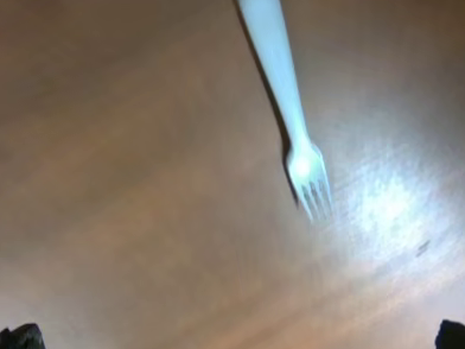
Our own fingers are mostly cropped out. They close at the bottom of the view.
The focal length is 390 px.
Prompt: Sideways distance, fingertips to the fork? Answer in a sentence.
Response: Taken left-right from the claw, the fork is located 48 mm right.

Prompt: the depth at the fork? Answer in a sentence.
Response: The distance between the lens and the fork is 261 mm.

